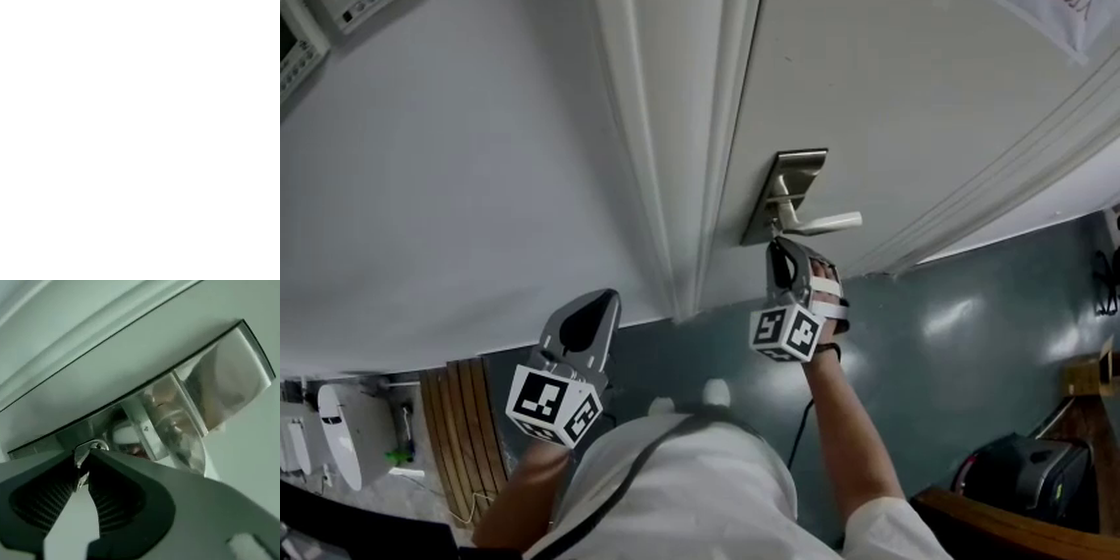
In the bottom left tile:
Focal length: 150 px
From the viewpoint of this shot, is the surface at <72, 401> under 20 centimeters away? Yes.
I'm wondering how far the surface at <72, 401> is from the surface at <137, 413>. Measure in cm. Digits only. 6.7
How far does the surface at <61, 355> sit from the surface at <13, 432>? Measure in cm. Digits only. 12.6
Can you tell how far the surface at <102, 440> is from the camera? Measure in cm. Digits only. 14.2
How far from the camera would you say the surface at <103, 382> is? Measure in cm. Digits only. 13.6
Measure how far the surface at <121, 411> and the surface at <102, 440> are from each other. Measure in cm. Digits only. 3.4
